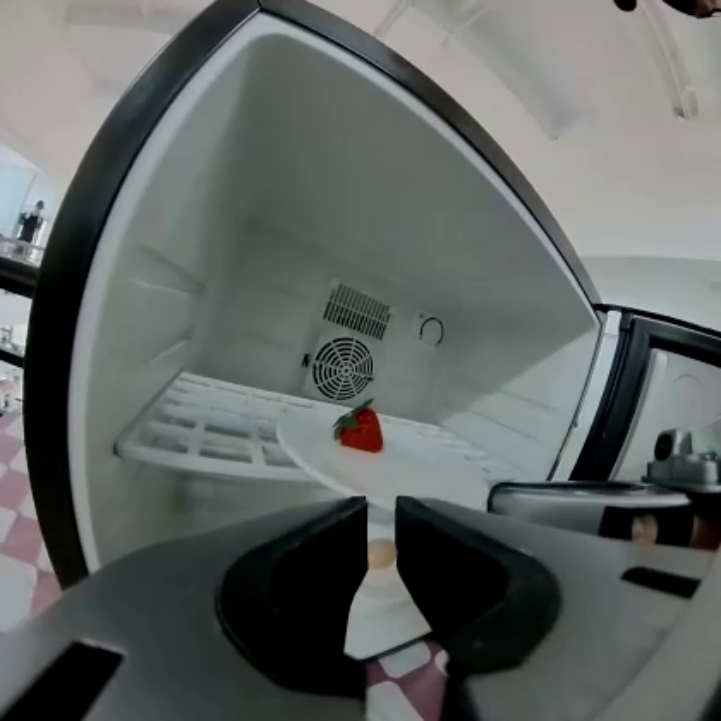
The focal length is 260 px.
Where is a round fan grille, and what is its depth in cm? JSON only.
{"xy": [342, 364], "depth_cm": 31.3}
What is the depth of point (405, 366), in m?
0.38
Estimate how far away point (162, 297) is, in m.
0.11
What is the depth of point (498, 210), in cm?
14.0
